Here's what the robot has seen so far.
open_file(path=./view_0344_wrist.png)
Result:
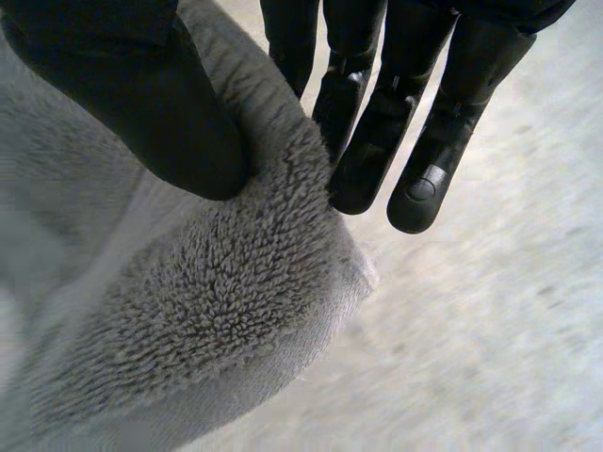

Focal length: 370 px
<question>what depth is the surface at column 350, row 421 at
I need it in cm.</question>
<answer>Approximately 47.6 cm.</answer>
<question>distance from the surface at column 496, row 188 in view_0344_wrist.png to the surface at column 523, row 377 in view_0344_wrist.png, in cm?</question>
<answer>Approximately 30.4 cm.</answer>
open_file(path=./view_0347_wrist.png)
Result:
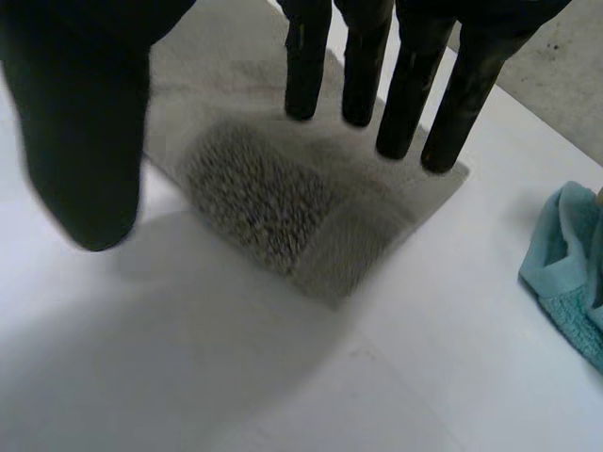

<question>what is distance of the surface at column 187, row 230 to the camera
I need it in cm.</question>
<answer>Approximately 14.1 cm.</answer>
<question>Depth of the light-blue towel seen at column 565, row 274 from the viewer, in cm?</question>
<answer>Approximately 19.6 cm.</answer>
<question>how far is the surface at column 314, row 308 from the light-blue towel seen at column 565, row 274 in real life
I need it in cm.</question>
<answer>Approximately 14.6 cm.</answer>
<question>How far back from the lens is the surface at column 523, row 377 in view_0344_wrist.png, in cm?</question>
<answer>Approximately 52.2 cm.</answer>
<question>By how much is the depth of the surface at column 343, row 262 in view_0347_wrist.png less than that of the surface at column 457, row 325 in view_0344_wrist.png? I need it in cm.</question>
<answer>37.7 cm.</answer>
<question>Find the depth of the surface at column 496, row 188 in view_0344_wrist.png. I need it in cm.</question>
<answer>Approximately 64.2 cm.</answer>
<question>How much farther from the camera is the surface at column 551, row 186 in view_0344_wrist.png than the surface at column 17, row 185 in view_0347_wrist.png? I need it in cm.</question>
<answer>53.0 cm.</answer>
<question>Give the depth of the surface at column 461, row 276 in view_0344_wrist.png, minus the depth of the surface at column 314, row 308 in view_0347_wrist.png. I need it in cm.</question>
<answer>42.9 cm.</answer>
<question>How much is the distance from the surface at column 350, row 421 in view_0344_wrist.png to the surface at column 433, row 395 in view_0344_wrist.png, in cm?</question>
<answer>Approximately 12.2 cm.</answer>
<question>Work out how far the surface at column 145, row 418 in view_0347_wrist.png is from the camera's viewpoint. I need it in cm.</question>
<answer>Approximately 9.8 cm.</answer>
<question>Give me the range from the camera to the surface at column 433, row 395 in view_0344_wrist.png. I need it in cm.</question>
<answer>Approximately 50.0 cm.</answer>
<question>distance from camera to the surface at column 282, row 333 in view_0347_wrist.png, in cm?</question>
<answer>Approximately 13.0 cm.</answer>
